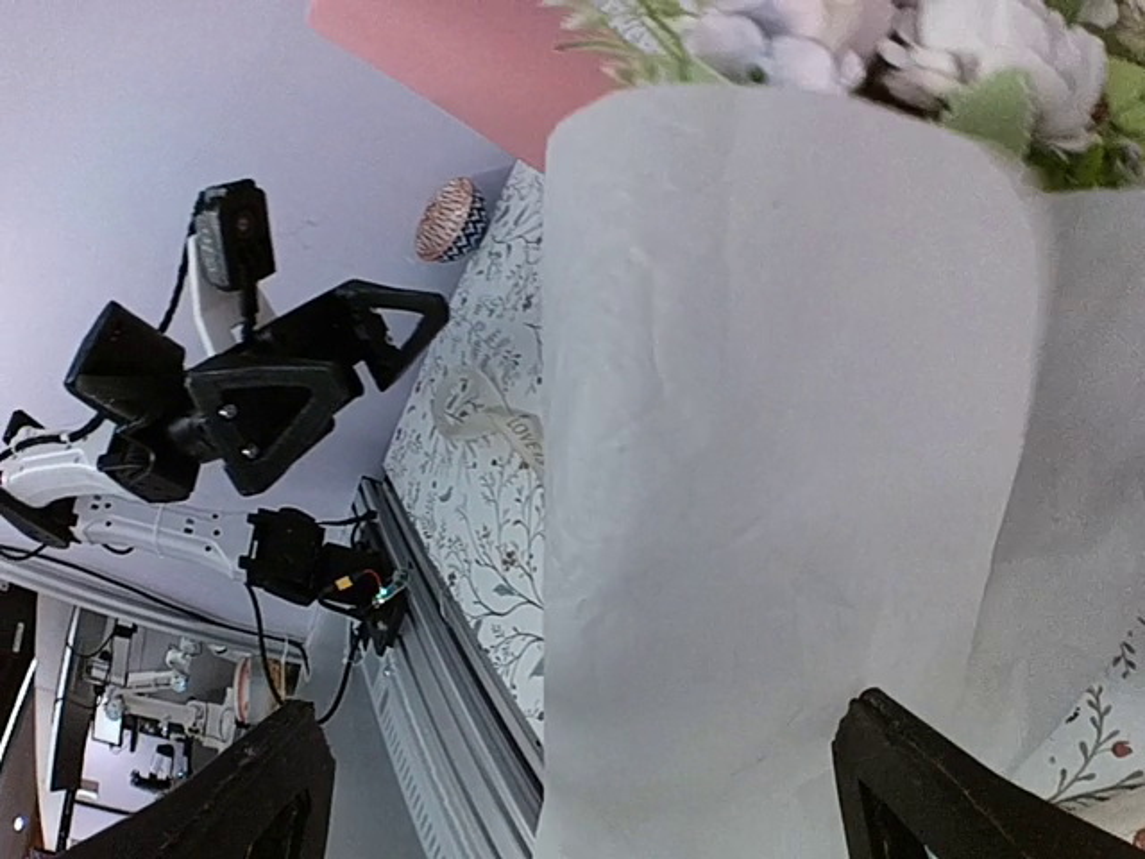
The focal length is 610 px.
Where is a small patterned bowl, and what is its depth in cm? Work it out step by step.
Location: (455, 222)
Endpoints: (435, 262), (474, 185)
Apparent span = √((474 - 435)² + (262 - 185)²) = 86 px
Real span ≈ 10.5 cm
Distance from the camera = focal length · real span / apparent span = 610 · 10.5 / 86 = 74.5 cm
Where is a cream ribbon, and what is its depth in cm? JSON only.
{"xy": [471, 407], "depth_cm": 57.2}
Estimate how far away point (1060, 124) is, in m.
0.094
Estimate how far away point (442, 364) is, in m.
0.688
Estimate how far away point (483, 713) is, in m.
0.387
